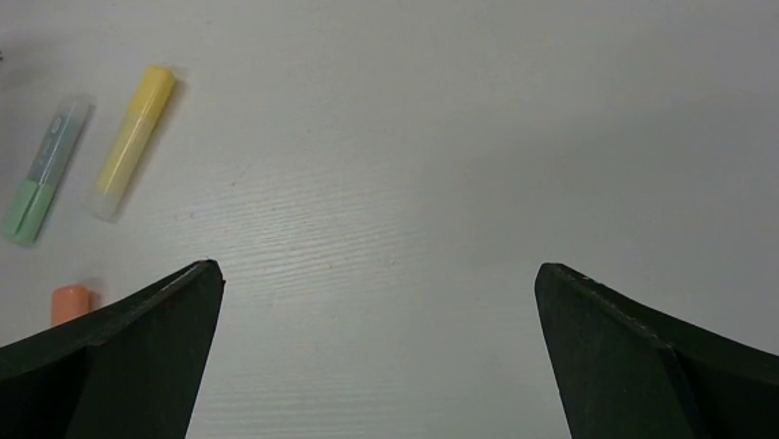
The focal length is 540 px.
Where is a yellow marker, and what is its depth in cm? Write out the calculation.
Position in the image: (152, 95)
Edges: (96, 215), (164, 69)
Span in the image = sqrt((164 - 96)^2 + (215 - 69)^2) = 161 px
True span: about 11.5 cm
Distance = focal length * true span / span in the image = 540 * 11.5 / 161 = 38.6 cm
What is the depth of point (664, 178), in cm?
31.0
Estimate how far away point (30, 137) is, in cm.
41.7
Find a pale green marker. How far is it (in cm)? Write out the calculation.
Position in the image: (25, 215)
Edges: (14, 240), (79, 95)
Span in the image = sqrt((79 - 14)^2 + (240 - 95)^2) = 159 px
True span: about 11.8 cm
Distance = focal length * true span / span in the image = 540 * 11.8 / 159 = 40.1 cm
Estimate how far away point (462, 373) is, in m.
0.30
